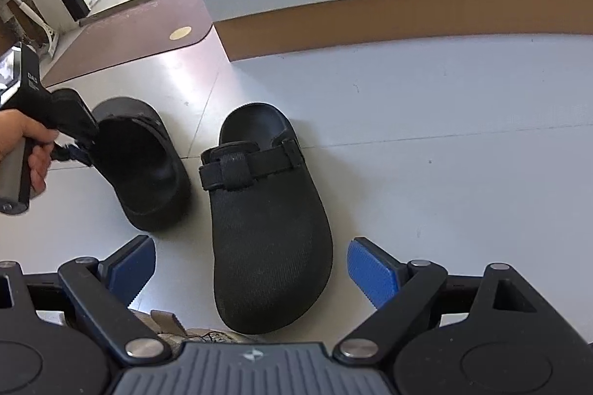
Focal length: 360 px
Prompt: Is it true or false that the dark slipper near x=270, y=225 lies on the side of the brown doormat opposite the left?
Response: True.

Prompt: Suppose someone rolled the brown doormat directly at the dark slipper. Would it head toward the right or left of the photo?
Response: Right.

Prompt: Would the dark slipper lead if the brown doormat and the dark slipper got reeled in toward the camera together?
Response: Yes.

